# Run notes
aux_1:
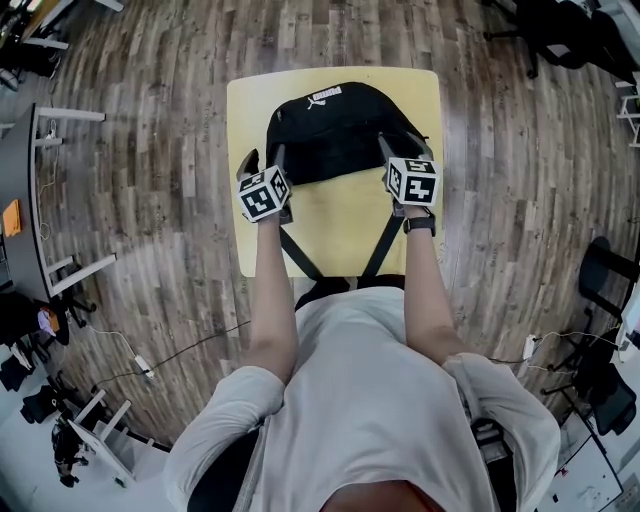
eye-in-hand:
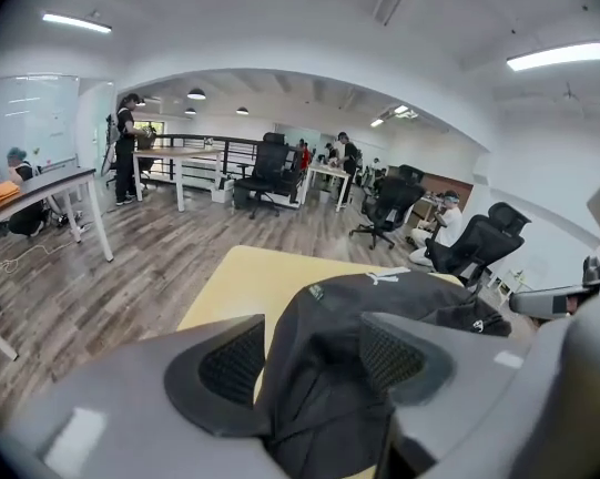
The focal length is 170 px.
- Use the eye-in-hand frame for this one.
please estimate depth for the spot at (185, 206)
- 2.19 m.
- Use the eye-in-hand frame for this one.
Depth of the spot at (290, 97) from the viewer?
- 4.19 m.
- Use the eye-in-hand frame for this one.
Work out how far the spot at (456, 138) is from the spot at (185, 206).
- 6.29 m.
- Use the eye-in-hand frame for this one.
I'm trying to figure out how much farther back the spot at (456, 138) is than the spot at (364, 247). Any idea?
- 0.84 m.
